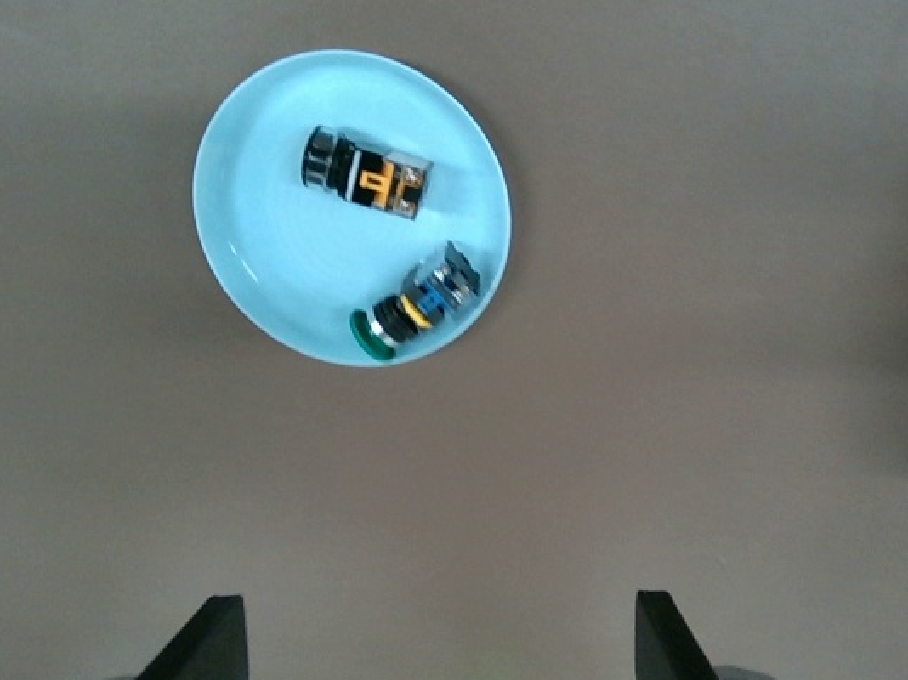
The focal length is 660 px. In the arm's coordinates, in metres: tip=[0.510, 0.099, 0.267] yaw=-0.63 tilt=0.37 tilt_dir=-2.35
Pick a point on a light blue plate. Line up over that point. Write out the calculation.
Light blue plate: pixel (301, 255)
Where the gripper would land: (491, 268)
Error right in the image: about -0.120 m
Error up in the image: about 0.004 m
Image right, in the arm's axes = (cos(yaw), sin(yaw)) = (cos(-0.63), sin(-0.63)) = (0.808, -0.589)
Image up, in the arm's axes = (-sin(yaw), cos(yaw)) = (0.589, 0.808)
Move = error right * image right + error up * image up = -0.120 * (0.808, -0.589) + 0.004 * (0.589, 0.808) = (-0.095, 0.074) m
Goal = tip + move = (0.510, 0.099) + (-0.095, 0.074) = (0.415, 0.173) m
Distance to move = sqrt((-0.095)^2 + 0.074^2) = 0.120 m
Lined up already (within 0.02 m)? 0.120 >= 0.02, so no
